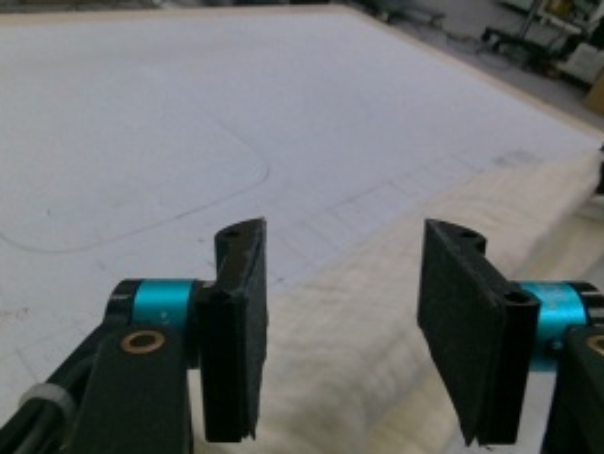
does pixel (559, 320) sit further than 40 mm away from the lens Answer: Yes.
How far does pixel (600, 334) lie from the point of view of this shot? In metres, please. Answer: I'd say 0.070 m.
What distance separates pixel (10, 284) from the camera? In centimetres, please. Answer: About 17.8 cm from the camera.
